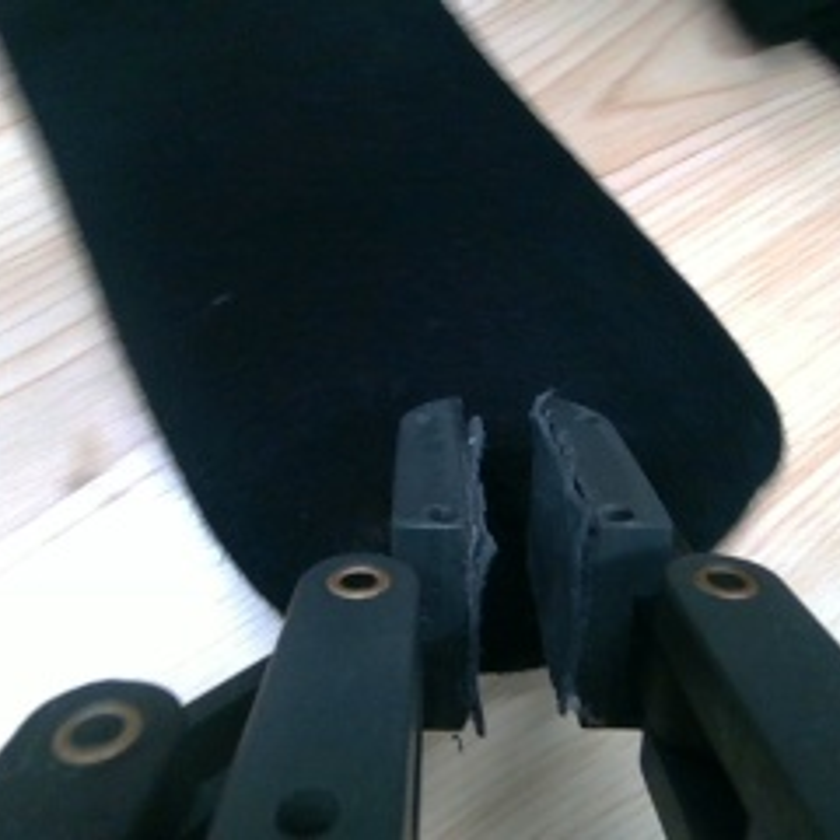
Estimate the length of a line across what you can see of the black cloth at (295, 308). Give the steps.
Physical span ≈ 8.6 cm
Edge pixels: (150, 405), (552, 137)
Apparent span = √((552 - 150)² + (405 - 137)²) = 483 px
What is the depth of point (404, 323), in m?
0.109
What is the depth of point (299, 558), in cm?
9.7
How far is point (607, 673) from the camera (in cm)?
7.7
